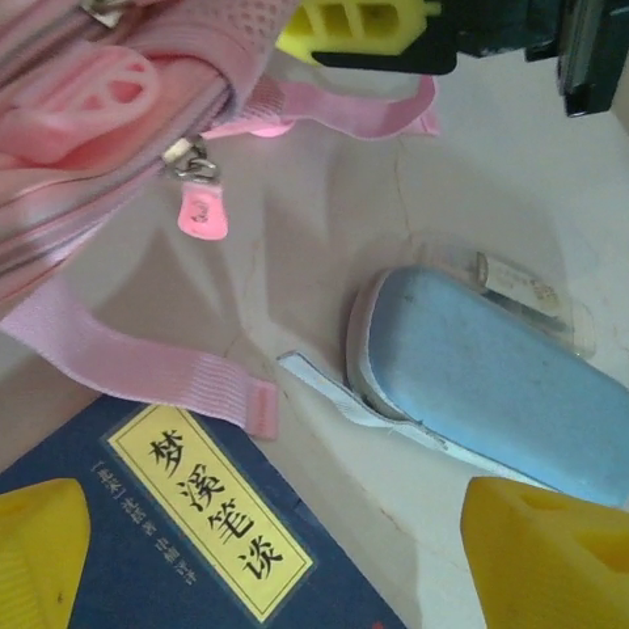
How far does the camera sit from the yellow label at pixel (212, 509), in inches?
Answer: 7.9
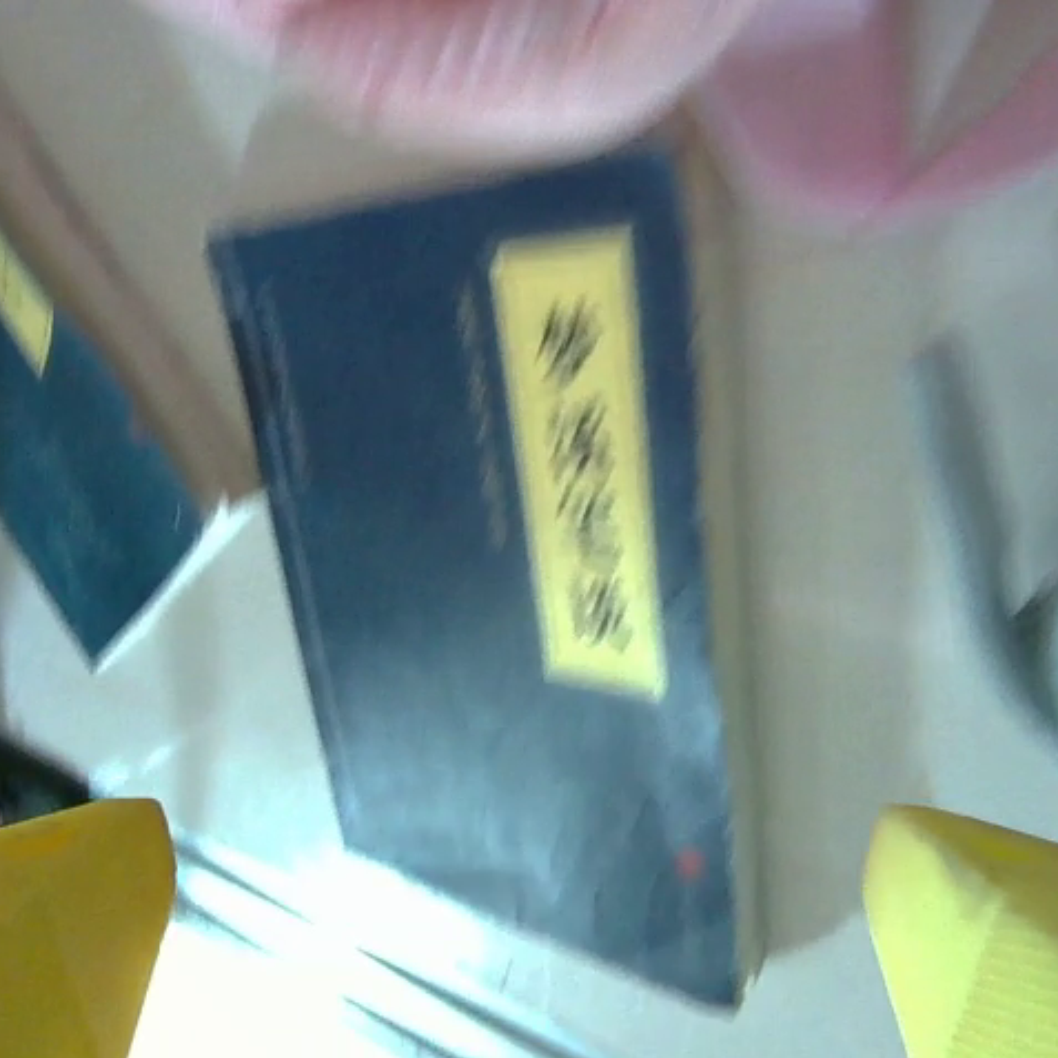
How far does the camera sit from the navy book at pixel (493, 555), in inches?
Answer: 7.7
